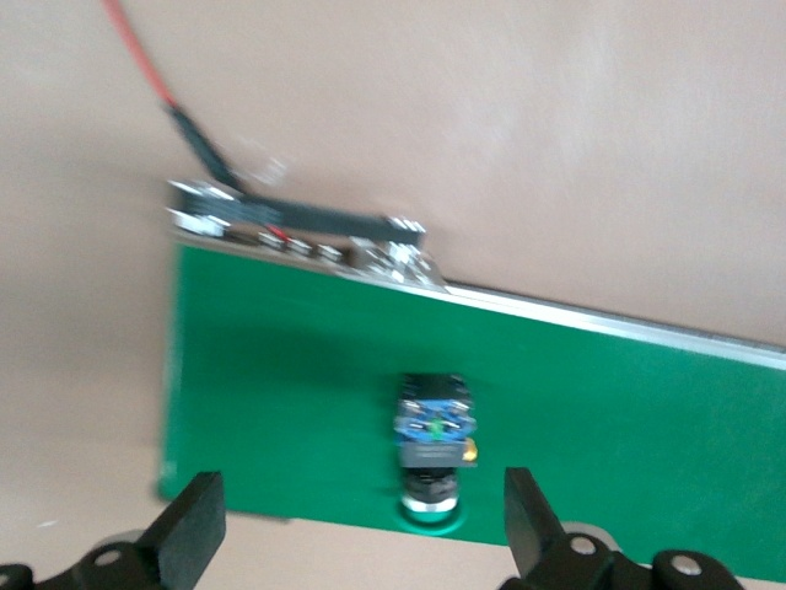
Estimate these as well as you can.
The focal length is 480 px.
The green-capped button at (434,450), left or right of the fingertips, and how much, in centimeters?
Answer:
3 cm right
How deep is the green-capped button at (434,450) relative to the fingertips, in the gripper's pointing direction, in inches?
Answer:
3 in
